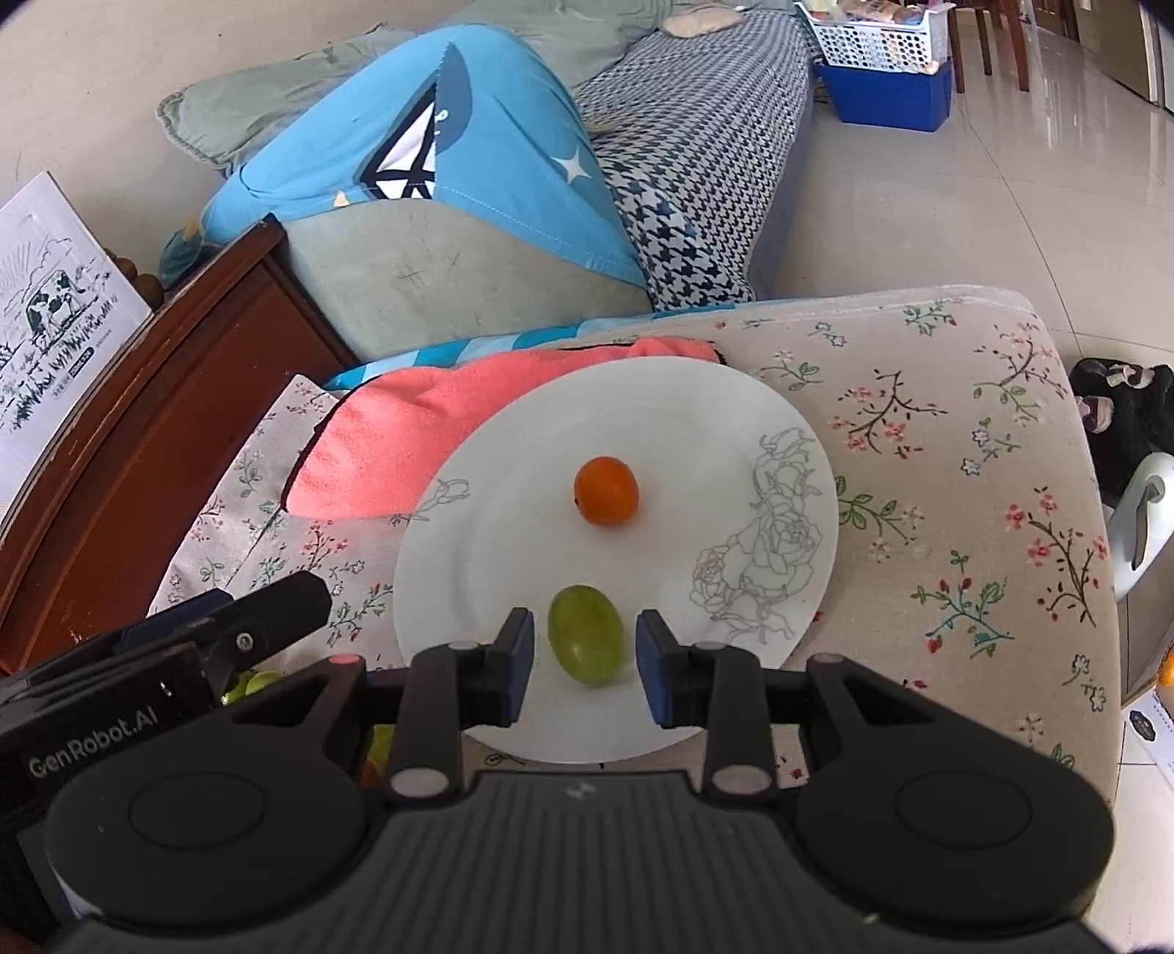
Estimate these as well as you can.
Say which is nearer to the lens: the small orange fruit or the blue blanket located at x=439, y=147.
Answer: the small orange fruit
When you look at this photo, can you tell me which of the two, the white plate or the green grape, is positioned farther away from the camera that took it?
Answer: the white plate
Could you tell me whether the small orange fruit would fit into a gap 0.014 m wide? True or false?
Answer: false
